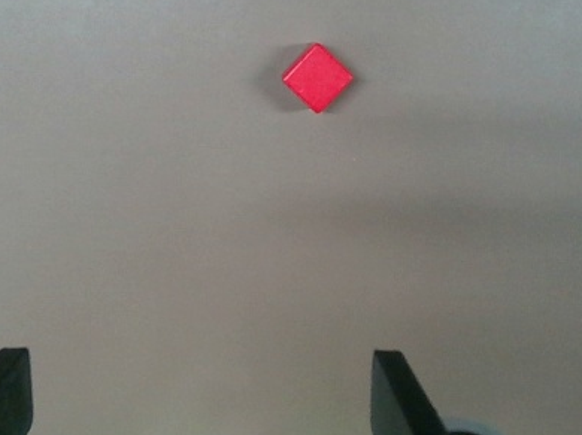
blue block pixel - No blue block in view
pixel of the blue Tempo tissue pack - No blue Tempo tissue pack in this image
